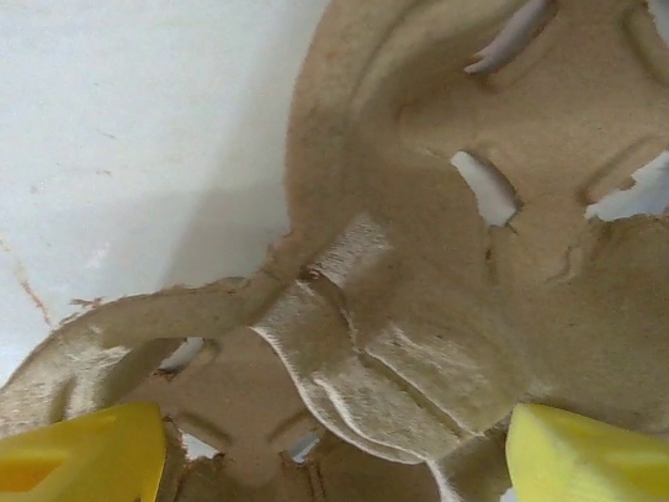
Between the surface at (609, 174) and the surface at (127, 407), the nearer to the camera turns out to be the surface at (127, 407).
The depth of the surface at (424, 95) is 9.8cm.
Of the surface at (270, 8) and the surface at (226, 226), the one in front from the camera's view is the surface at (270, 8).
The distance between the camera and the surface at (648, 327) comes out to 9.9cm.
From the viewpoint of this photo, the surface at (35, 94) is 9.9cm away.
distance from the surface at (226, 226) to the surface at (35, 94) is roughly 4.8cm
